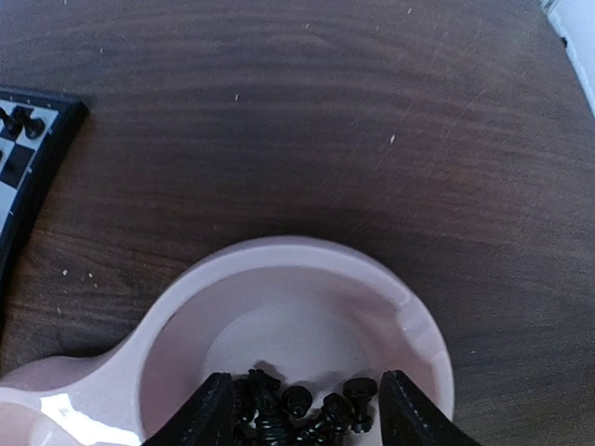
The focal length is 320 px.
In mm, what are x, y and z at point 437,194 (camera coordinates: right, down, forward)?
(85, -16, 185)

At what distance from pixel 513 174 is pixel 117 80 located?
309 millimetres

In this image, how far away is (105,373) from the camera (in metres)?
0.10

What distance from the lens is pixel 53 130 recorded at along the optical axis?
0.17 meters

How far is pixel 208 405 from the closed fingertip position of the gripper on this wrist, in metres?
0.03

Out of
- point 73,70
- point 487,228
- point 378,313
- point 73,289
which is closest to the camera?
point 378,313

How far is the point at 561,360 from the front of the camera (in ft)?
0.51

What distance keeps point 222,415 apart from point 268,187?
0.13m

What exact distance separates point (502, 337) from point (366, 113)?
17.1 centimetres

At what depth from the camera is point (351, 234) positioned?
0.577ft

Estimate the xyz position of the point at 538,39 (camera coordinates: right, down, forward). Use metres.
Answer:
(0.272, -0.208, 0.249)

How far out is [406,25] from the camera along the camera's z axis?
23.0cm

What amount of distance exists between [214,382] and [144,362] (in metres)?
0.04

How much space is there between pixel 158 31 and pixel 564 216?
36.6 cm

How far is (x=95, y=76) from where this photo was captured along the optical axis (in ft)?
0.67

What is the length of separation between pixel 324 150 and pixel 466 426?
0.635ft

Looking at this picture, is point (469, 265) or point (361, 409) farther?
point (469, 265)

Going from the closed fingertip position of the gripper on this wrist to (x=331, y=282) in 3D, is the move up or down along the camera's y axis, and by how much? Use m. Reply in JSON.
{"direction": "up", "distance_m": 0.029}

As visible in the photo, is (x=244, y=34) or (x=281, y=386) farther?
(x=244, y=34)

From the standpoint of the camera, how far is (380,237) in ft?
0.58

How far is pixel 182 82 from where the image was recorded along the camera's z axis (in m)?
0.20

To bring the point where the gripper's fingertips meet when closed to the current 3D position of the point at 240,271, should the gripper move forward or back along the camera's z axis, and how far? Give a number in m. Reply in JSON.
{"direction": "forward", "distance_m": 0.027}

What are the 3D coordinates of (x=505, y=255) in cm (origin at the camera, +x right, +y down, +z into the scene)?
(13.3, 2.3, 17.6)

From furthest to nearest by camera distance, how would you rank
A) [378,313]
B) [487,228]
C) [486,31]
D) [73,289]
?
[486,31] → [487,228] → [73,289] → [378,313]

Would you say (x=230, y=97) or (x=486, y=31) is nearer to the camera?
(x=230, y=97)

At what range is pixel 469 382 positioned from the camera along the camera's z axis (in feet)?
0.50

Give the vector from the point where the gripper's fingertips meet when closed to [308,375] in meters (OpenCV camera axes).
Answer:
(0.002, 0.026, 0.058)
